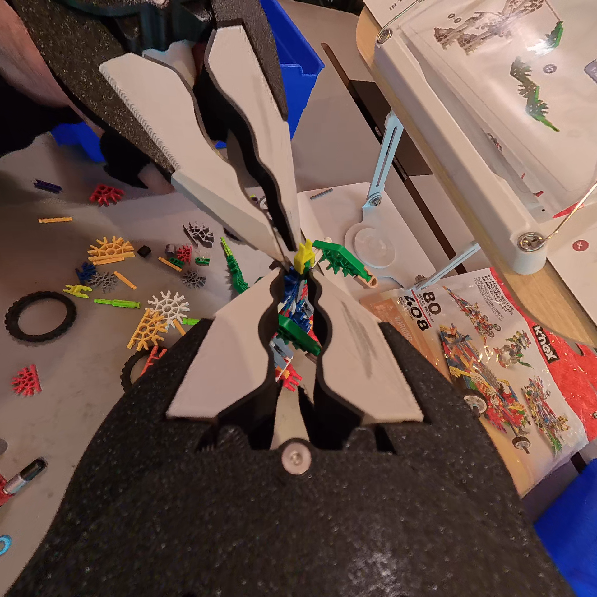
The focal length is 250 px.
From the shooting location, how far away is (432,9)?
7.40 inches

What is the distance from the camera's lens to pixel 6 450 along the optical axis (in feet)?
0.59

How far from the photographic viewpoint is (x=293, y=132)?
0.37 m

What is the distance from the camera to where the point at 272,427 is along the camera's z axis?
22.9cm

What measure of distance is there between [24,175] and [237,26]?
29.5cm

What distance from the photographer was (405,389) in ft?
0.23

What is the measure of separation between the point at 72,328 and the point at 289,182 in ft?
0.75

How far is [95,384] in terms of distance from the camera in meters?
0.21

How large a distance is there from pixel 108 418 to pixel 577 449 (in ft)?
1.59

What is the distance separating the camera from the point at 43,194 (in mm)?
256

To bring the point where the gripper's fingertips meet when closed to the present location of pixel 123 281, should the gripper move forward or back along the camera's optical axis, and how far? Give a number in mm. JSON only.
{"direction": "forward", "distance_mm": 92}

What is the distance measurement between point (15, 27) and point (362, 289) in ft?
1.00

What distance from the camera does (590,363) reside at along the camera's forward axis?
0.36m

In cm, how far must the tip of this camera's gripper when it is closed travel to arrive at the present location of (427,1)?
23.5

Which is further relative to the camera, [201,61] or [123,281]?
[123,281]

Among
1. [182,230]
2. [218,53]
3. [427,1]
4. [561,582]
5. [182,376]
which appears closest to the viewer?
[561,582]

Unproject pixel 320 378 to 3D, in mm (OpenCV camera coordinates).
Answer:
(6, 23, 73)

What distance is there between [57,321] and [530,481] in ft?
1.58

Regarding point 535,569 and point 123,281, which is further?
point 123,281

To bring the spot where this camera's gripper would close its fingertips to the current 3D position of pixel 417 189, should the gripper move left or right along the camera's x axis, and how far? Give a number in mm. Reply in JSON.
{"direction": "right", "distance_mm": 202}

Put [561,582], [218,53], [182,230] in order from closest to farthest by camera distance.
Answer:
[561,582]
[218,53]
[182,230]

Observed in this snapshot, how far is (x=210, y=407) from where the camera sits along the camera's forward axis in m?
0.07

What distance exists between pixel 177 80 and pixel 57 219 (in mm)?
237

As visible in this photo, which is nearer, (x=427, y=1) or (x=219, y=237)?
(x=427, y=1)

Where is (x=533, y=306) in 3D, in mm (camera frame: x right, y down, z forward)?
(145, 5, 154)

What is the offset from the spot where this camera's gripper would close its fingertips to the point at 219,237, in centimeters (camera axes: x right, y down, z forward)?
(-9.3, -5.6, 13.9)

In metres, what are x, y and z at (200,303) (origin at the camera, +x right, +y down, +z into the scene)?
(-0.101, 0.005, 0.257)
